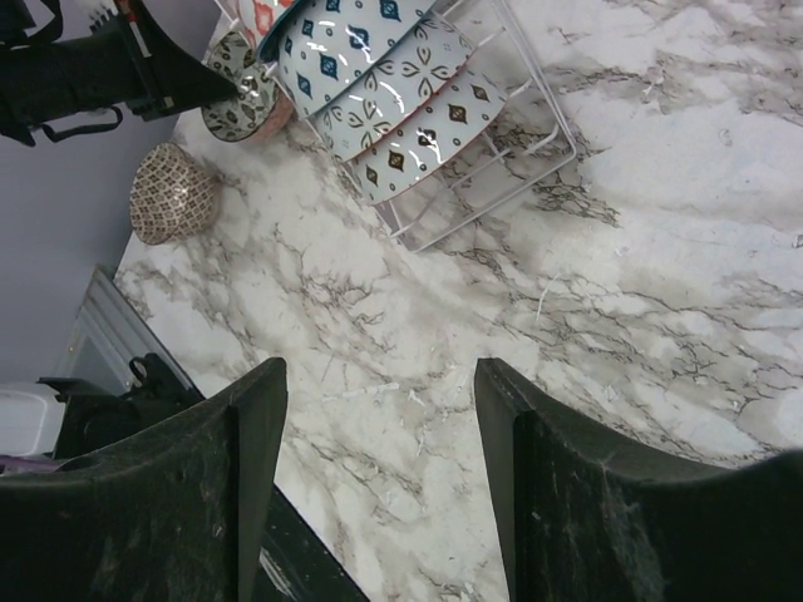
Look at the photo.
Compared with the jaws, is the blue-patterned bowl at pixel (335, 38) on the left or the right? Left!
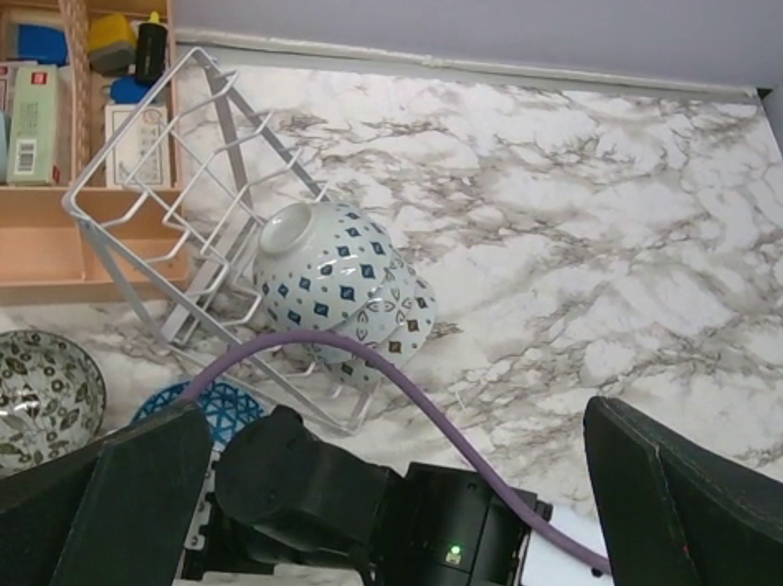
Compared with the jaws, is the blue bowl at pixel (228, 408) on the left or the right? Left!
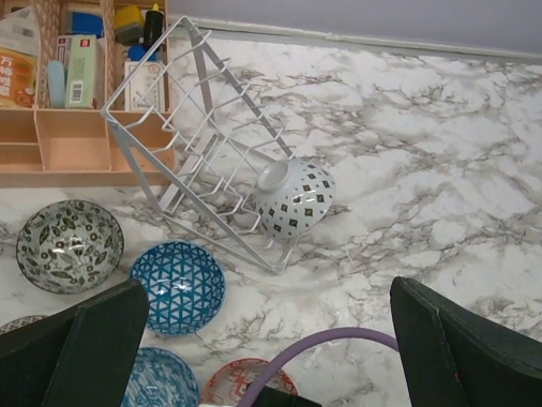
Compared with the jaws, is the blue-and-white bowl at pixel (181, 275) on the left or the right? Left!
